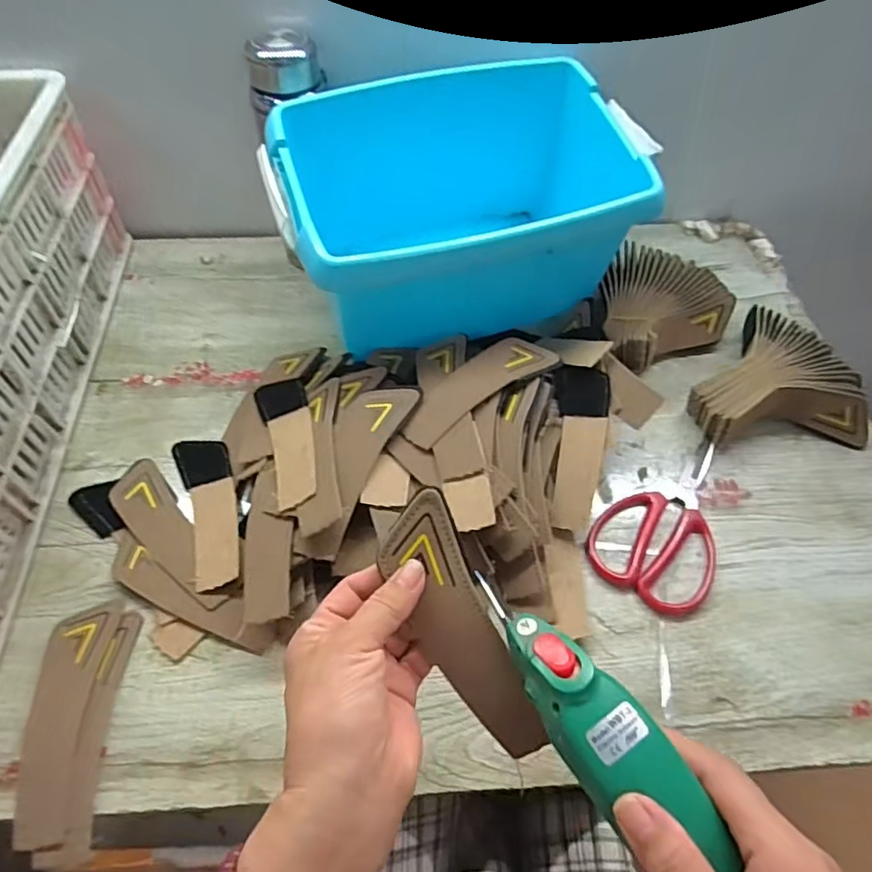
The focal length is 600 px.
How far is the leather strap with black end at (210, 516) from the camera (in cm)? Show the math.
Edge pixels: (198, 440), (224, 586)
Actual size across the line of sight ≈ 12.4 cm
Apparent size = √((224 − 198)² + (586 − 440)²) = 148 px
Depth = focal length × actual size / apparent size = 600 × 12.4 / 148 = 50.3 cm
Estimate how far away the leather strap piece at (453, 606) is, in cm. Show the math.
Edge pixels: (408, 503), (521, 758)
Actual size across the line of sight ≈ 15.0 cm
Apparent size = √((521 − 408)² + (758 − 503)²) = 279 px
Depth = focal length × actual size / apparent size = 600 × 15.0 / 279 = 32.3 cm
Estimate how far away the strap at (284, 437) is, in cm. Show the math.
Edge pixels: (277, 382), (302, 504)
Actual size across the line of sight ≈ 10.5 cm
Apparent size = √((302 − 277)² + (504 − 382)²) = 125 px
Depth = focal length × actual size / apparent size = 600 × 10.5 / 125 = 50.4 cm
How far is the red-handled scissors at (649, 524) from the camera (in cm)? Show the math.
Edge pixels: (703, 439), (703, 604)
Actual size across the line of sight ≈ 14.0 cm
Apparent size = 604 − 439 = 165 px
Depth = focal length × actual size / apparent size = 600 × 14.0 / 165 = 50.9 cm
